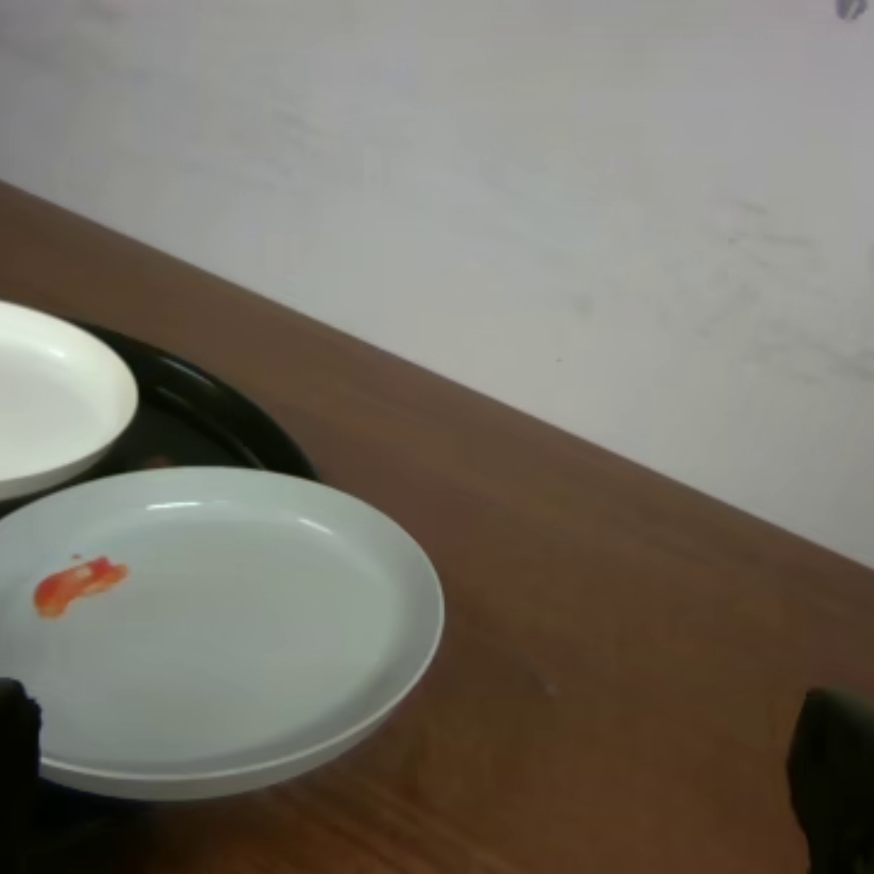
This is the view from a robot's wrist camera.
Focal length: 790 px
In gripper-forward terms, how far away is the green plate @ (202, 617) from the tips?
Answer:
19.9 centimetres
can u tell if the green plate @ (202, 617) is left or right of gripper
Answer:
left
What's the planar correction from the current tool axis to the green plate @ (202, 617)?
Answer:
8.9 centimetres left, 13.8 centimetres down
